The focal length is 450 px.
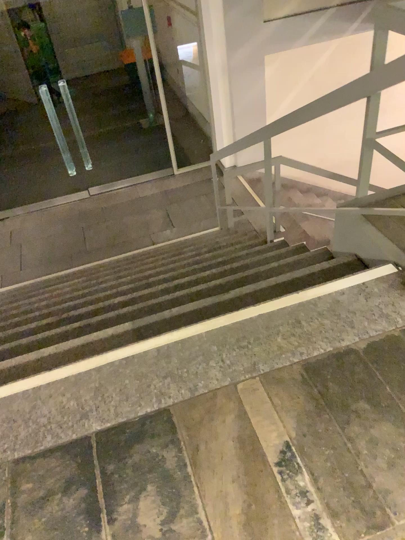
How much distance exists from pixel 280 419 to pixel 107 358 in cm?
70

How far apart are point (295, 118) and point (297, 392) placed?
1.42 m

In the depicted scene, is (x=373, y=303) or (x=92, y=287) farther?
(x=92, y=287)

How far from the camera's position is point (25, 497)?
4.48 feet

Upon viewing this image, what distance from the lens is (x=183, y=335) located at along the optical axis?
5.82 ft

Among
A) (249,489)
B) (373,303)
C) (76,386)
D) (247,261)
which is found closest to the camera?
(249,489)

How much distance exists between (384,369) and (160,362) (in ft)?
2.63

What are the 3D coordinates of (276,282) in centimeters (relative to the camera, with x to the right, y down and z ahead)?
(37, 9, 219)

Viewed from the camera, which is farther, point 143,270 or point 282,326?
point 143,270

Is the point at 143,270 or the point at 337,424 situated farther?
the point at 143,270

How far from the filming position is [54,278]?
406cm

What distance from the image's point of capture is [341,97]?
1.92m

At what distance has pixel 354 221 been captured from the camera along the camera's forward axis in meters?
2.23

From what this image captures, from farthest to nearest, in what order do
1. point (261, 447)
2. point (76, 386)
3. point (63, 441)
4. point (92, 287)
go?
point (92, 287) → point (76, 386) → point (63, 441) → point (261, 447)

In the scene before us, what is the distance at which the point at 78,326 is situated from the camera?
7.49 feet

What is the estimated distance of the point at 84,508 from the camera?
52.1 inches

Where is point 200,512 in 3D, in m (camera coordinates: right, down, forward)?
(0.00, 0.71, 1.28)

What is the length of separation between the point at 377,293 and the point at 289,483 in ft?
2.88

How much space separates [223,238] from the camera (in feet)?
13.3

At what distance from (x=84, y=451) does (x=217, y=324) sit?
2.20 ft

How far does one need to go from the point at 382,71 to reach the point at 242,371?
3.92ft

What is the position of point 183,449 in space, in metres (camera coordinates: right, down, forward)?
(-0.06, 0.59, 1.42)

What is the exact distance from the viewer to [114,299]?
2.67 metres
